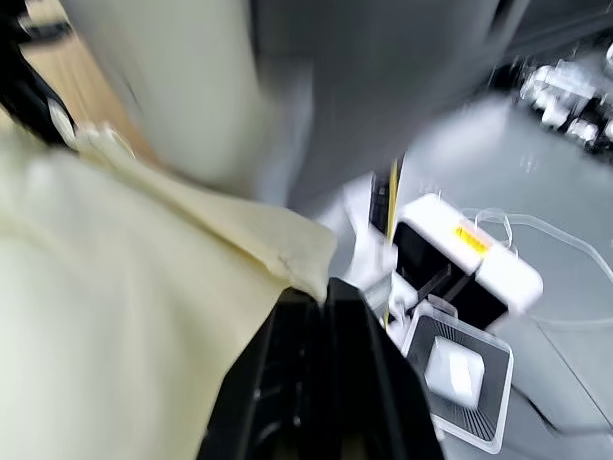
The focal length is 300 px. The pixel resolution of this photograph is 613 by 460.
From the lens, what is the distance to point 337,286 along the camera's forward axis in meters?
0.08

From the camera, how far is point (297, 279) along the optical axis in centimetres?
8.7

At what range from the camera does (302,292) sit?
0.252 ft

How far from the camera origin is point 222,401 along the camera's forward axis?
58 mm

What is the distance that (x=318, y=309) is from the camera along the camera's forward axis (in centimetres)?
7.3
